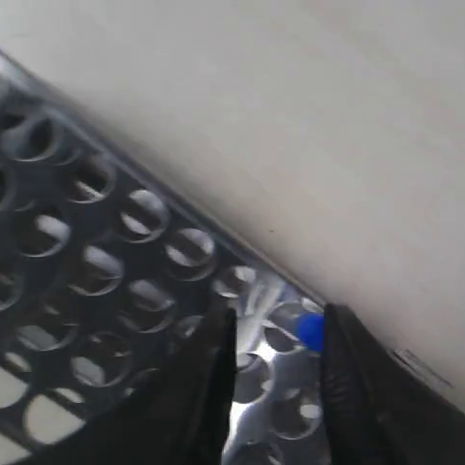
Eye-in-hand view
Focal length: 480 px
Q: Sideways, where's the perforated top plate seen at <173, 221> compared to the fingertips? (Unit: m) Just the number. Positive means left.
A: 0.043
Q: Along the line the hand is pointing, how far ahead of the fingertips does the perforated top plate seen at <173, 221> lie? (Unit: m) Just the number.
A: 0.077
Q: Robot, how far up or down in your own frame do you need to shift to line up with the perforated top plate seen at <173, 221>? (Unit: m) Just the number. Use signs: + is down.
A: -0.002
